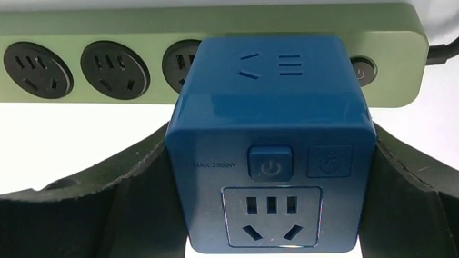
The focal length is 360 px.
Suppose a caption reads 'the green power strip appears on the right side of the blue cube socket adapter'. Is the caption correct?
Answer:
no
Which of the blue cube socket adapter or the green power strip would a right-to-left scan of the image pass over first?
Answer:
the blue cube socket adapter
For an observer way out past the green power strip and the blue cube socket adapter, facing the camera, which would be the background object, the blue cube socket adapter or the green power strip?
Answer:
the blue cube socket adapter
